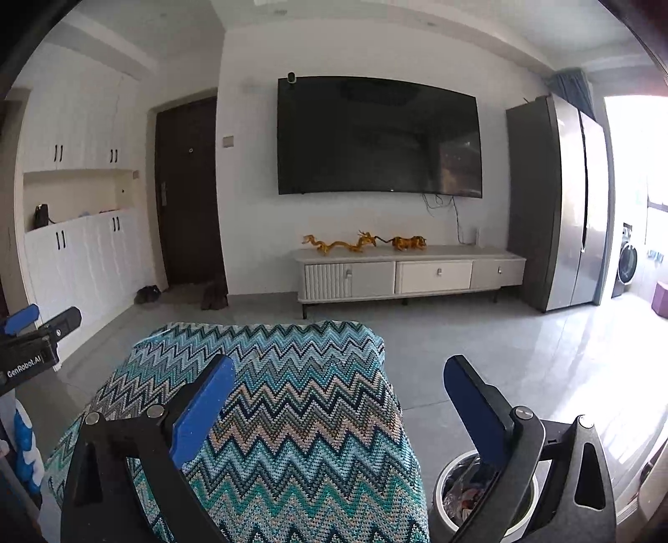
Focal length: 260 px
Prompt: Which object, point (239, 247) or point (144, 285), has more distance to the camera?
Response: point (144, 285)

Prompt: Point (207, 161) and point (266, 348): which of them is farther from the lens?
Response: point (207, 161)

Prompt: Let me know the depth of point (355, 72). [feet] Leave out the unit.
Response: 4.7

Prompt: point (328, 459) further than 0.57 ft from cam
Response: Yes.

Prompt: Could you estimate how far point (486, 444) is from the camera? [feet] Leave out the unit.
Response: 0.2

